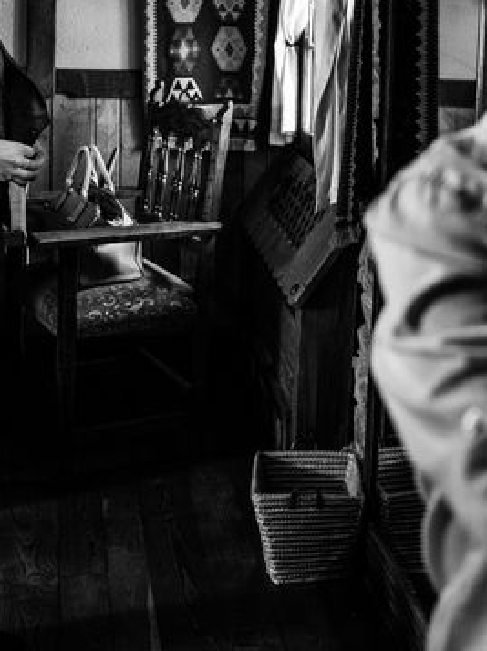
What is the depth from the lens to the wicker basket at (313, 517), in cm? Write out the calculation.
Opposite edges: (308, 450), (307, 584)
True span across the view ≈ 33.9 cm
Span in the image = √((308 − 307)² + (584 − 450)²) = 134 px
Focal length ≈ 1160 px
Distance = focal length × true span / span in the image = 1160 × 33.9 / 134 = 293.5 cm
